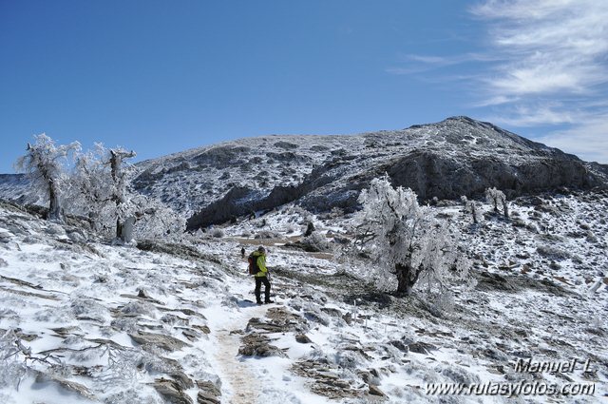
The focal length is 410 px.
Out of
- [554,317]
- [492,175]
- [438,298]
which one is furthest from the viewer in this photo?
[492,175]

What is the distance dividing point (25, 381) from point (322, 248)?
37.2 metres

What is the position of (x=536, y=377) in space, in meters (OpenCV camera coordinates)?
(6.02, 4.56, 10.73)

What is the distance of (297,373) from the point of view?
8594mm

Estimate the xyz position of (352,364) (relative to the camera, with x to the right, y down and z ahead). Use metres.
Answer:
(1.11, 3.67, 9.35)

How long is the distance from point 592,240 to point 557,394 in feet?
164

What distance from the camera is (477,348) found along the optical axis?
535 inches

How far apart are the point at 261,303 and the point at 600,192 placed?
79.5 m

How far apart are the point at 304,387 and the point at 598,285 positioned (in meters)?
37.5

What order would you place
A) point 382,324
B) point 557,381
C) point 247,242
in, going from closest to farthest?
point 557,381, point 382,324, point 247,242

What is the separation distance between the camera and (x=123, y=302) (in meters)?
10.7

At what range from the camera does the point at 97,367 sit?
257 inches

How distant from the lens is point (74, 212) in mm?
25906

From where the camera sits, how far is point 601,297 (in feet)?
108

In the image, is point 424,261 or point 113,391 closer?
point 113,391

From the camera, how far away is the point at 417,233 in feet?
69.1

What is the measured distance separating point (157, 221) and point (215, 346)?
17.3 metres

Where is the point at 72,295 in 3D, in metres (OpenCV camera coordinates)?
(-5.67, 2.28, 10.13)

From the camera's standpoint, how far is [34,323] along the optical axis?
768cm

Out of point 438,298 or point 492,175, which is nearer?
point 438,298

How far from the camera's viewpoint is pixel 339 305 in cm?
1680

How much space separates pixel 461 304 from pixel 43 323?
72.4 ft

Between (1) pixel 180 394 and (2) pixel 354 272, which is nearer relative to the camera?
(1) pixel 180 394
